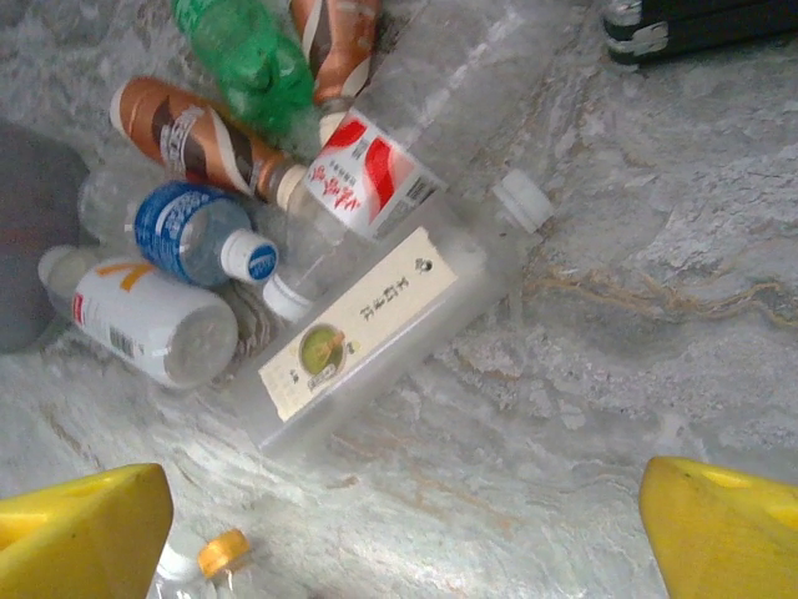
<question>Is the brown bottle at 178,127 still farther away than 10 cm along the line the tool tip is pointing? Reply YES or NO.</question>
<answer>YES</answer>
<question>Does reaching the black case at 646,30 mean moving the hand left or right?</question>
<answer>right</answer>
<question>Estimate the distance between the fingertips and the green bottle at 258,68.</question>
<answer>28.6 cm</answer>
<question>Estimate the camera's range to the white-capped bottle at 172,330.</question>
<answer>29.5 cm</answer>
<question>What move in the plane normal to the approach direction makes the tool tip face the brown bottle at 178,127 head-on?</question>
<answer>14.5 cm to the left / 3.9 cm up</answer>
